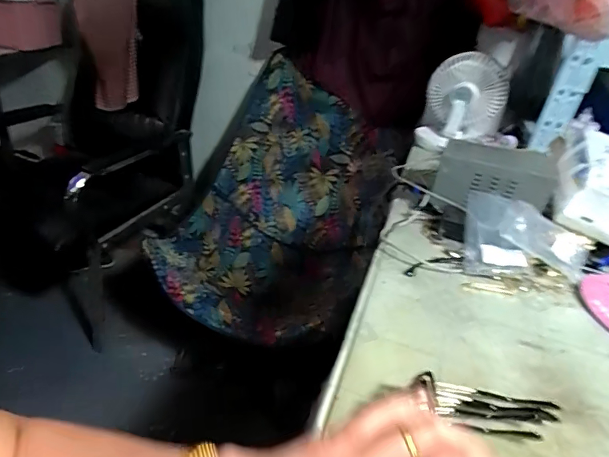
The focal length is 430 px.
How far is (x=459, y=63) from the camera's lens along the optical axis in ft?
3.11

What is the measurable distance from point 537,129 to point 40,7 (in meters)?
1.39

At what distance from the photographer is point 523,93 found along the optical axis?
4.213 feet

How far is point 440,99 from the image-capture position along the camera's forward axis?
0.97m

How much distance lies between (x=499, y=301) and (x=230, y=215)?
2.922ft

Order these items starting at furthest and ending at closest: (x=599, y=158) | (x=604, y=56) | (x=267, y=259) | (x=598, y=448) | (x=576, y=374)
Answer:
(x=267, y=259) → (x=604, y=56) → (x=599, y=158) → (x=576, y=374) → (x=598, y=448)

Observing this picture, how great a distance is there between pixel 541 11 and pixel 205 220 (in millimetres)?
923

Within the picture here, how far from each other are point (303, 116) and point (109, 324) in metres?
0.93

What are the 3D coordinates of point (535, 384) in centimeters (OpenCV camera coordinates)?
(22.7, 15.5, 46.0)

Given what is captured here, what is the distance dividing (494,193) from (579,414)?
347mm

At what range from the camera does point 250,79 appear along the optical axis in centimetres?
147.9

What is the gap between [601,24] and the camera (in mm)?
730

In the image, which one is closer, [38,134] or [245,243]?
[245,243]

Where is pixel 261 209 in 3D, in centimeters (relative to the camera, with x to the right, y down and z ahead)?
(-13.9, -6.0, 135.1)

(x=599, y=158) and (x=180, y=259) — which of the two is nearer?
(x=599, y=158)

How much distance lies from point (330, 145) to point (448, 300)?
894 mm

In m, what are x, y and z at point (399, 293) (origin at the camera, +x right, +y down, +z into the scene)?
(0.116, 0.081, 0.558)

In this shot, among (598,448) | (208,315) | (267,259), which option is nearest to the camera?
(598,448)

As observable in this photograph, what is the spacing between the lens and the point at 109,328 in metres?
1.38

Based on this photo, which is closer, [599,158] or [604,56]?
[599,158]

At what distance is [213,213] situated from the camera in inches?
51.02

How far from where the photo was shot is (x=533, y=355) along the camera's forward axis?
0.50 meters

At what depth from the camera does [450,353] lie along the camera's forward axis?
480 mm
